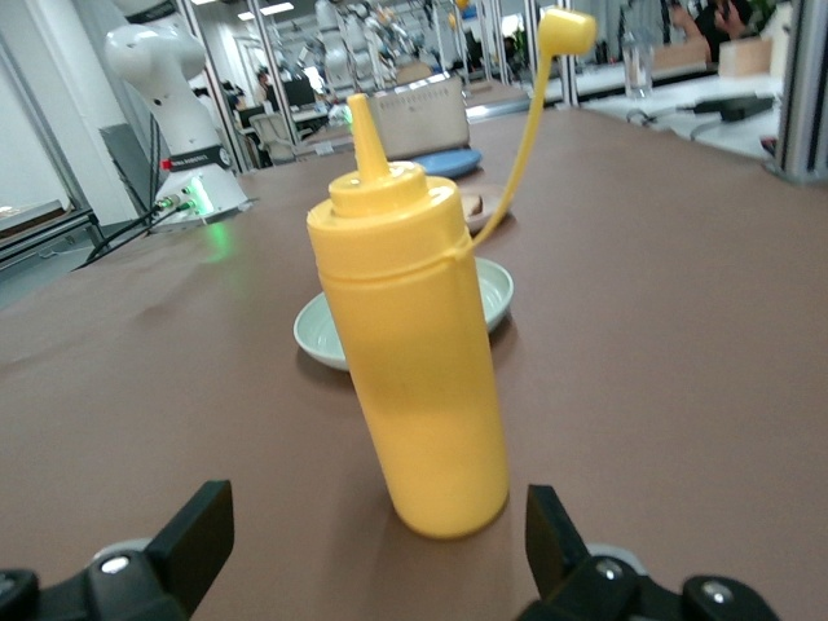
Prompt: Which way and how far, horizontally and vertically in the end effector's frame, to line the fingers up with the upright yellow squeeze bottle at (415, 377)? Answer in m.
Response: right 0.011, then up 0.030

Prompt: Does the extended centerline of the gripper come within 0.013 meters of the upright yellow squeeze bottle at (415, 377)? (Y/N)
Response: N

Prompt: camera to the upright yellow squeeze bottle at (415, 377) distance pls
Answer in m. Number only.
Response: 0.199

